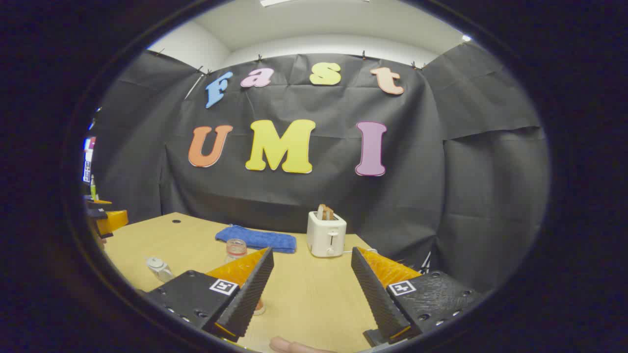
Is the spot at pixel x=187, y=171 less than 10 inches from the camera? no
The spot at pixel x=382, y=221 closer than the spot at pixel x=260, y=82? yes
Length of the straight line joining the spot at pixel x=187, y=171 and the spot at pixel x=260, y=82 in inches? 33.0
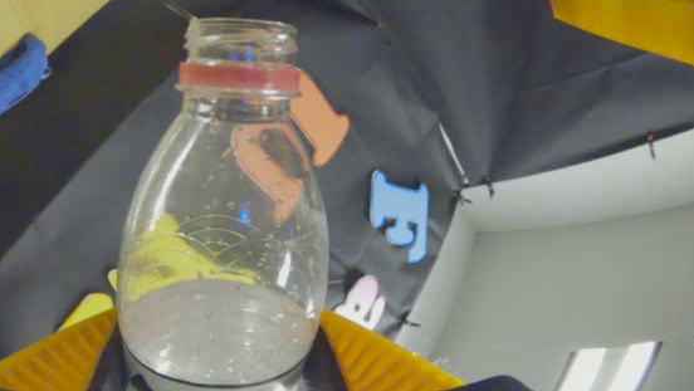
Is the spot at pixel x=18, y=248 less than 8.1 inches from the camera? no
The spot at pixel x=537, y=112 closer than the spot at pixel x=502, y=254? yes
Length of the straight line joining the spot at pixel x=81, y=72 and the spot at pixel x=418, y=176 in inches? 43.3
